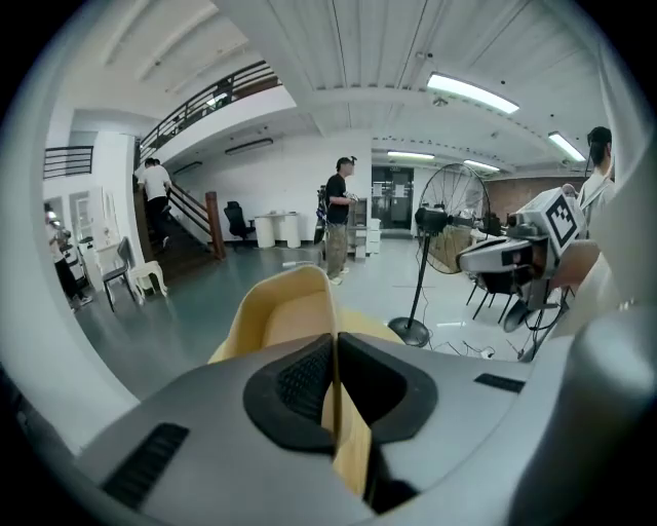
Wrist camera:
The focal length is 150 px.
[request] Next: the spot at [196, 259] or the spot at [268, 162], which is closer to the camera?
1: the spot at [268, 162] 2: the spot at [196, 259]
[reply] 2
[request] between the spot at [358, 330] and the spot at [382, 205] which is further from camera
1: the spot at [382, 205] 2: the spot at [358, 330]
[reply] 1
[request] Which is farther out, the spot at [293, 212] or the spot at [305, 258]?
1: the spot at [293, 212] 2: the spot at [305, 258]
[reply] 1
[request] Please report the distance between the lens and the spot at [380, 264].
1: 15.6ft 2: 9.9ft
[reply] 2
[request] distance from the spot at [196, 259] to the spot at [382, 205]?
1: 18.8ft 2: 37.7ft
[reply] 1
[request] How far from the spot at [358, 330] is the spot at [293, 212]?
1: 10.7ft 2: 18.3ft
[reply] 1
